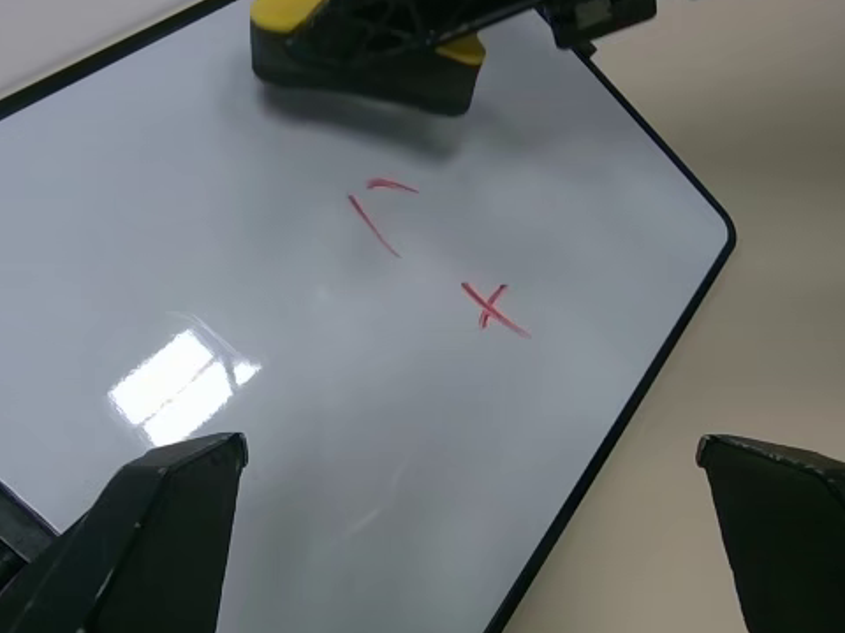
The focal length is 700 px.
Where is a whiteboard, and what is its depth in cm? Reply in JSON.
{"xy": [146, 262], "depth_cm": 16.3}
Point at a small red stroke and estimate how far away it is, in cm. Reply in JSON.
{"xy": [486, 306], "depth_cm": 20.7}
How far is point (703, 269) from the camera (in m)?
0.256
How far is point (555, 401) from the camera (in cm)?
20.8
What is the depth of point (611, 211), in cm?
24.3
